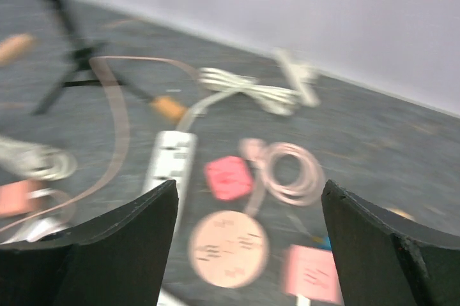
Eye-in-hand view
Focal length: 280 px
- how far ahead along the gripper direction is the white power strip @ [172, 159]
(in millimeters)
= 175
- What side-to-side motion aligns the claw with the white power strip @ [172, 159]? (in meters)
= 0.120 left
